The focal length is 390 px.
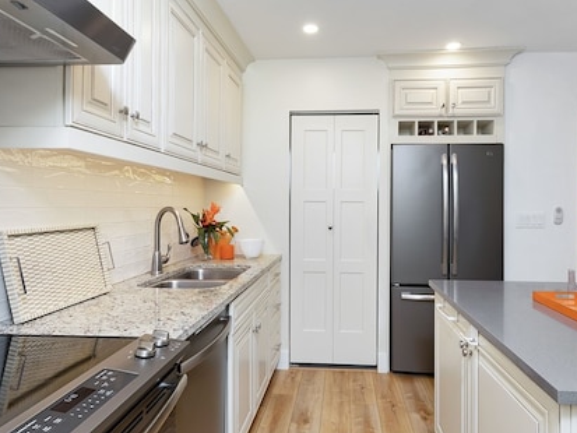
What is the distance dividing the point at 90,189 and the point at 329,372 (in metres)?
2.36

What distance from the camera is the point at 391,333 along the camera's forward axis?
3.19 metres

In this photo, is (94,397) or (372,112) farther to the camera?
(372,112)

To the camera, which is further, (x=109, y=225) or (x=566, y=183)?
(x=566, y=183)

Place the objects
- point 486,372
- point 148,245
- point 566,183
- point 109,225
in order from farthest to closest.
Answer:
1. point 566,183
2. point 148,245
3. point 109,225
4. point 486,372

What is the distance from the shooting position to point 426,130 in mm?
3351

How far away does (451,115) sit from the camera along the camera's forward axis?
3140mm

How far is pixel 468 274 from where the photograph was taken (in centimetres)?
306

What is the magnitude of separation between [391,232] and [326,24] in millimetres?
1634

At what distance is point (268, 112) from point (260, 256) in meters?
1.23

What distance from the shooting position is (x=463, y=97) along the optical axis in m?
3.14

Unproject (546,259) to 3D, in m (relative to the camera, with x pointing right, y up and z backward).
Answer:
(2.14, -0.35, -3.18)

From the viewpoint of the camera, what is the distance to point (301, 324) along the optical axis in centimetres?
338

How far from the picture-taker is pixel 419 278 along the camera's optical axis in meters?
3.12

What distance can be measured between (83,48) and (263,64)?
8.19ft

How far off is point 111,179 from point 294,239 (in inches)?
66.9

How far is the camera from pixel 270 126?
11.1 feet

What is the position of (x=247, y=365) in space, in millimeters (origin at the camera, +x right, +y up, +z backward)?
(-216, -806, -2163)

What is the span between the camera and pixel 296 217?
3379 millimetres

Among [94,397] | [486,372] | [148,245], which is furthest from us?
[148,245]

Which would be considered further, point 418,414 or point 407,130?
point 407,130

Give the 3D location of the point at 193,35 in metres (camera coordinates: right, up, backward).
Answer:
(-0.53, 1.01, -2.20)

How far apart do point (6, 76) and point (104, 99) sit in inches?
10.7
